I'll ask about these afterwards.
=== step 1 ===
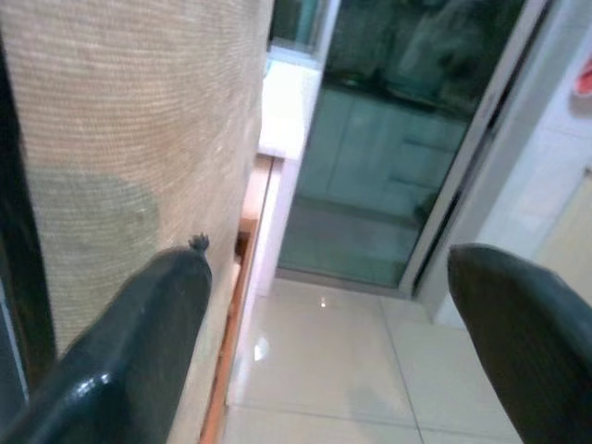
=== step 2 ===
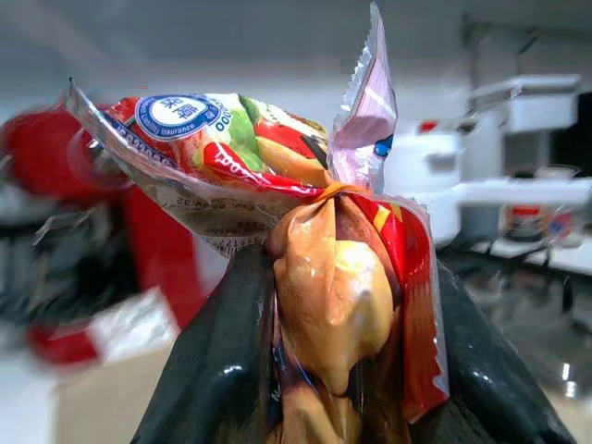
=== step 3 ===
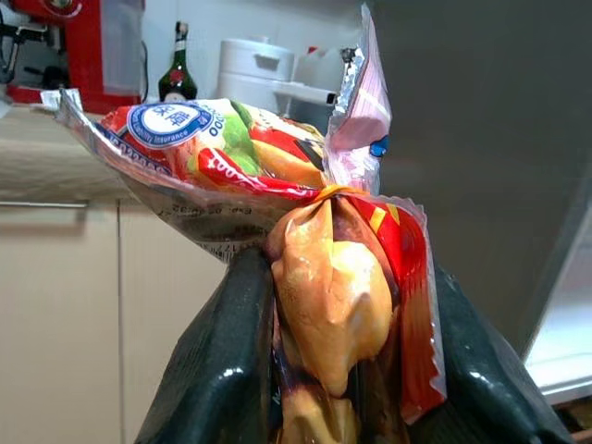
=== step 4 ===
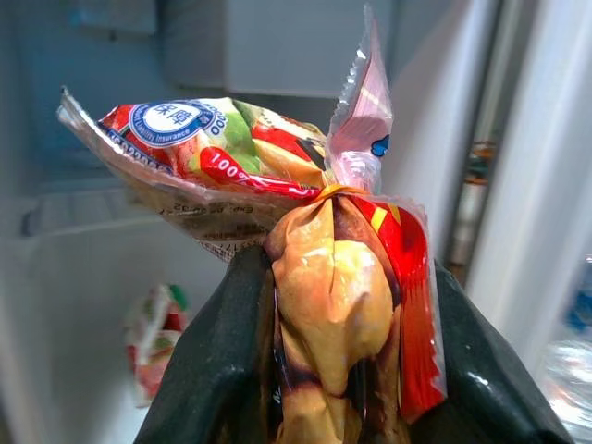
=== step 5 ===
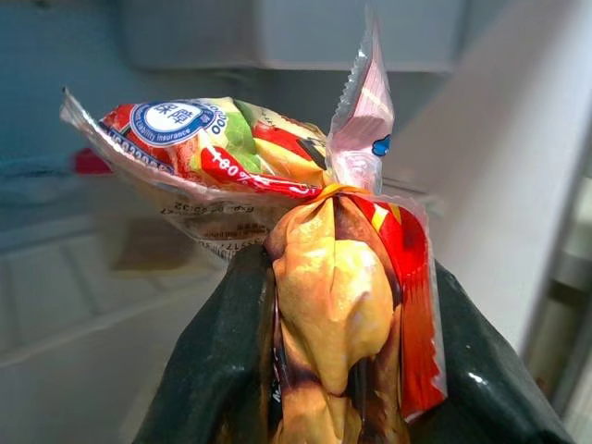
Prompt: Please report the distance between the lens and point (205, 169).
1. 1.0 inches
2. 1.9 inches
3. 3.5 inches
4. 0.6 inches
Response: 3. 3.5 inches

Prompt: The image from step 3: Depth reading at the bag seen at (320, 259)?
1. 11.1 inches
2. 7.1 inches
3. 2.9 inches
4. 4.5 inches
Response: 3. 2.9 inches

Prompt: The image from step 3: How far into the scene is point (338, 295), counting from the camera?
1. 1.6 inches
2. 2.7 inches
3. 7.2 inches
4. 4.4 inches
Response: 2. 2.7 inches

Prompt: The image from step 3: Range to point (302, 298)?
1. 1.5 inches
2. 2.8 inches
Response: 2. 2.8 inches

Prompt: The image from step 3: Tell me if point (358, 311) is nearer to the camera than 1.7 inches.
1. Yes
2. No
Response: 2. No

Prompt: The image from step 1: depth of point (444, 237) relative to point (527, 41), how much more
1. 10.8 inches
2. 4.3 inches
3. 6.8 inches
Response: 1. 10.8 inches

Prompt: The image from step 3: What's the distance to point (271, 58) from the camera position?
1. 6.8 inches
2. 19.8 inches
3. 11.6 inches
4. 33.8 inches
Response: 4. 33.8 inches

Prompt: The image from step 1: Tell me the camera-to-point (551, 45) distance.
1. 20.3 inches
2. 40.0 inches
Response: 2. 40.0 inches

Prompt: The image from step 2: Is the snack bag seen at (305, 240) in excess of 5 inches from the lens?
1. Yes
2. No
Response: 2. No

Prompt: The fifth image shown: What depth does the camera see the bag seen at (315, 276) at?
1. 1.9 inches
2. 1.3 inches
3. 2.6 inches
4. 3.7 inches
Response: 3. 2.6 inches

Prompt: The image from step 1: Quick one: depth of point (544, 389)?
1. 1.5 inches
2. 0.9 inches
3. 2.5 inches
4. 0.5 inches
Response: 3. 2.5 inches

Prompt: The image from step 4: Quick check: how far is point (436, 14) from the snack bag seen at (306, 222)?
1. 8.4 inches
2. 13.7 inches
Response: 2. 13.7 inches

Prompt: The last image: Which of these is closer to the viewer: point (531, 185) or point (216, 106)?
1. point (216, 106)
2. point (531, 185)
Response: 1. point (216, 106)

